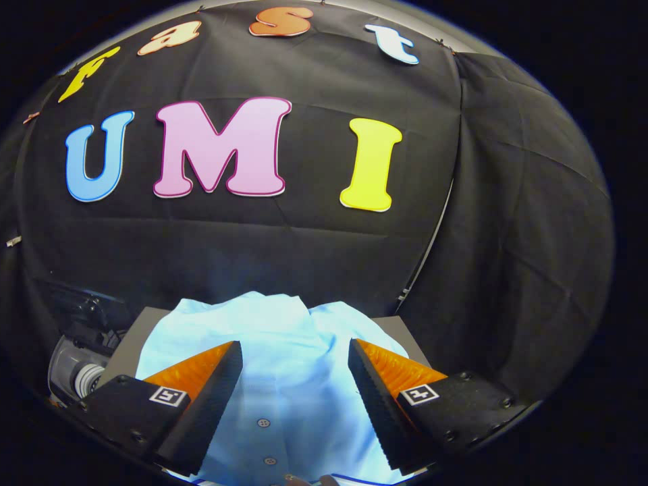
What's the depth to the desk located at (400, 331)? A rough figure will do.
27 cm.
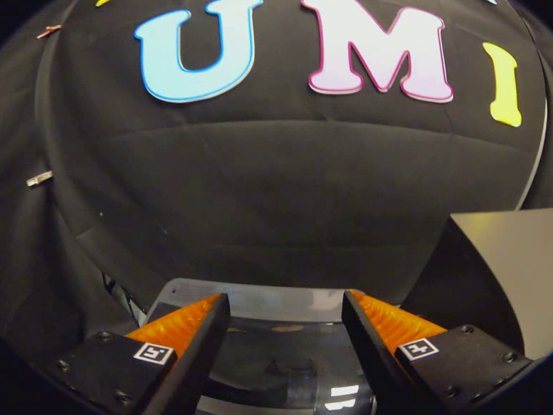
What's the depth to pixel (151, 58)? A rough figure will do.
40 cm.
